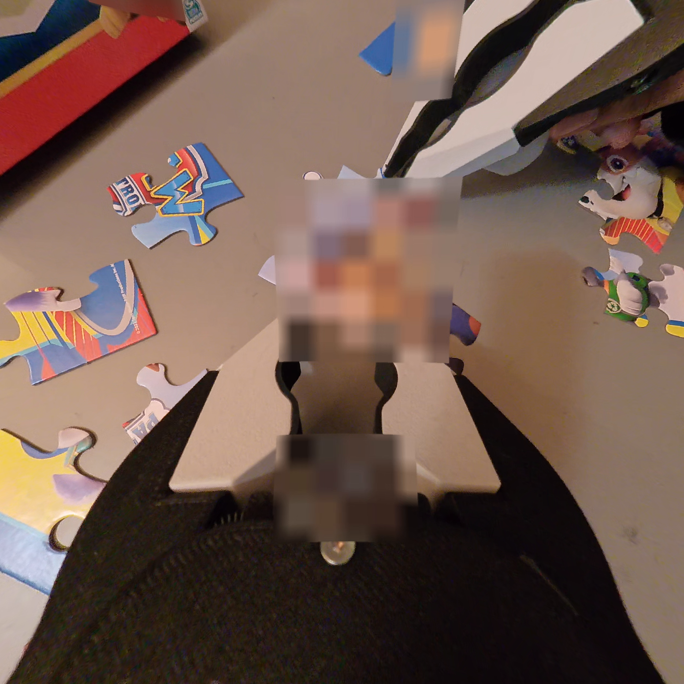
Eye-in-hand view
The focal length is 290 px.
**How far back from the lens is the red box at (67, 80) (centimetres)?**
Around 14.7 centimetres.

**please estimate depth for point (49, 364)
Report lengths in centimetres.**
13.8 centimetres or so.

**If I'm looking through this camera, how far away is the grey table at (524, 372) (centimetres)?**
It's 15.8 centimetres away.

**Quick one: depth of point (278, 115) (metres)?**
The camera is 0.183 metres from point (278, 115).

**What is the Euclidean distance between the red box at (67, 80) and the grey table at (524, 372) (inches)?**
Around 10.9 inches, point to point.

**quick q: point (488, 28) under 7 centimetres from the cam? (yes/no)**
no

